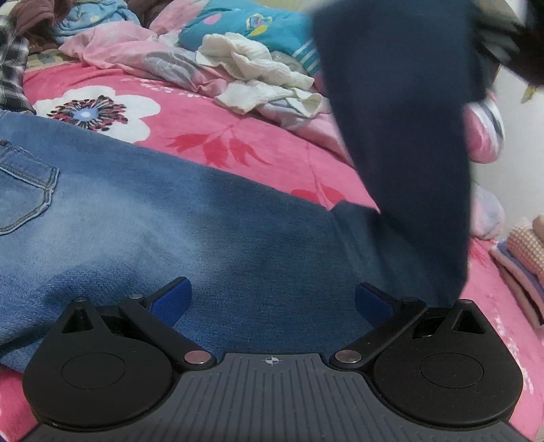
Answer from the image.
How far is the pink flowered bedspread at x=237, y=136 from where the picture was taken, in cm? That's 38.2 cm.
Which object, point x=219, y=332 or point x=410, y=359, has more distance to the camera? Point x=219, y=332.
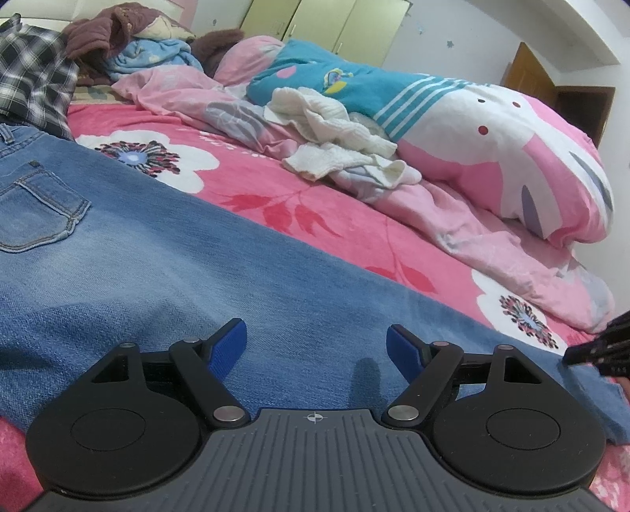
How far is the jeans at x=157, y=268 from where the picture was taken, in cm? That's 14.8 cm.
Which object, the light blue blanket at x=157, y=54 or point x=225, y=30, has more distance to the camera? Point x=225, y=30.
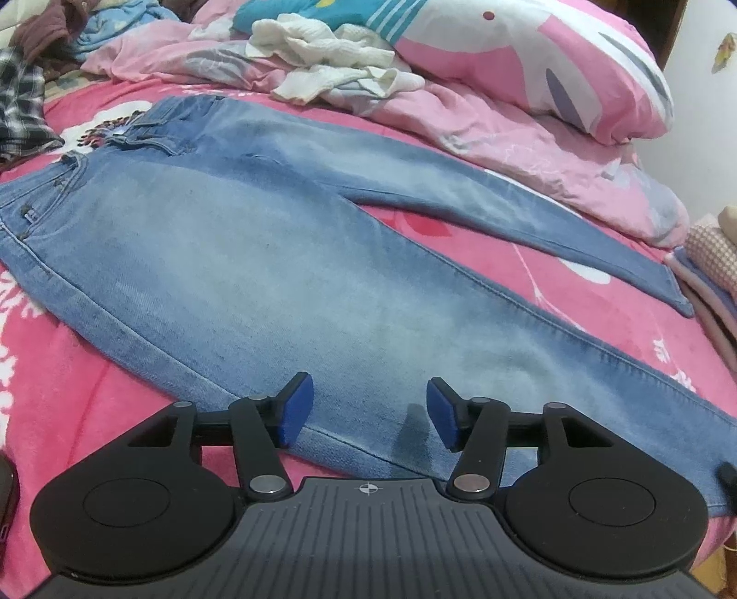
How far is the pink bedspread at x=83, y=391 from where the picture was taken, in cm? That's 11.9 cm.
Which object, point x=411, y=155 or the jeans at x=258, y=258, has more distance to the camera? Point x=411, y=155.
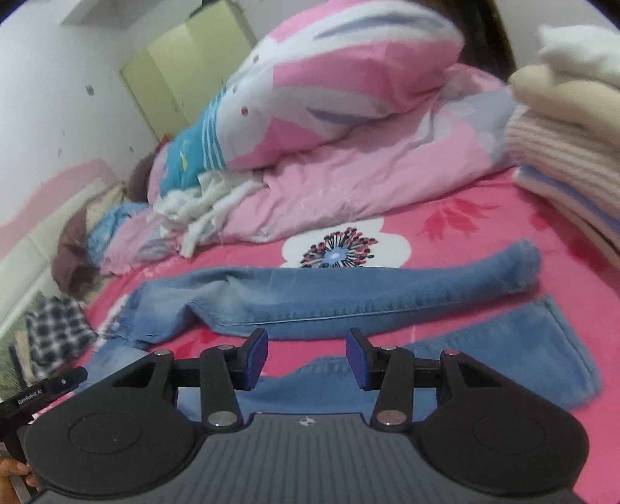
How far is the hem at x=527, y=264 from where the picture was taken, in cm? That's 23.0 cm.
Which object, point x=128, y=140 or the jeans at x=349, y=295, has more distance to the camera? Point x=128, y=140.
